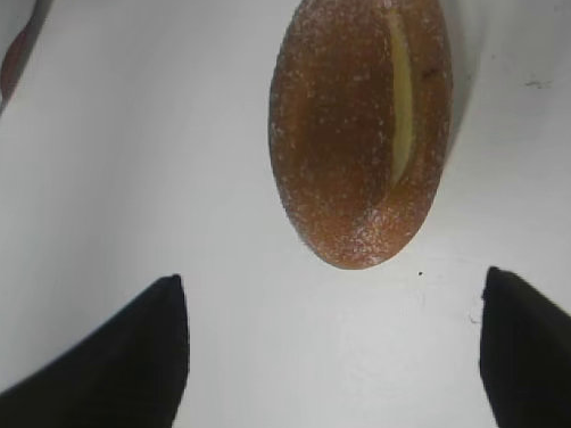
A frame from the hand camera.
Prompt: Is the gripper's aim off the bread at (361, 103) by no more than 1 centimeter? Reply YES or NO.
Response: NO

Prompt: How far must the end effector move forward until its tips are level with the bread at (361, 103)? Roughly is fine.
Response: 3 inches

